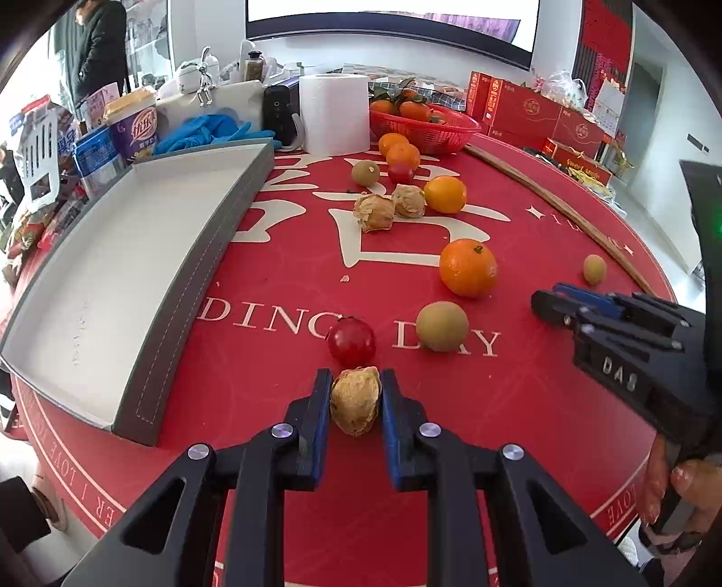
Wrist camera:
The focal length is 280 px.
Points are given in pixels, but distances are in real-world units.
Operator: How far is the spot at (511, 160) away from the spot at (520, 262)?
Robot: About 28.7 cm
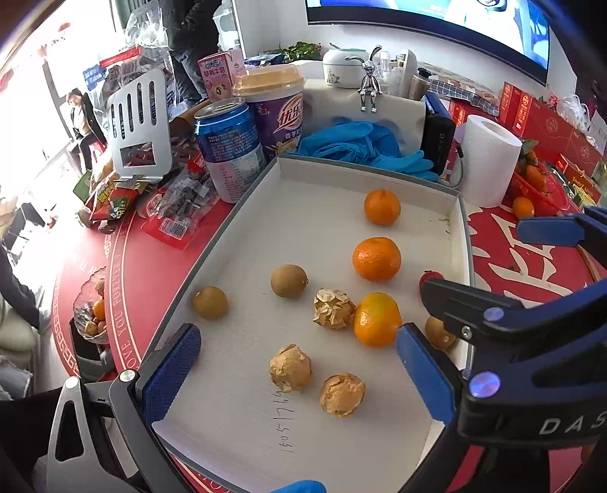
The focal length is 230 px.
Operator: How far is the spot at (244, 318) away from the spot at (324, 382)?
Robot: About 8.0 cm
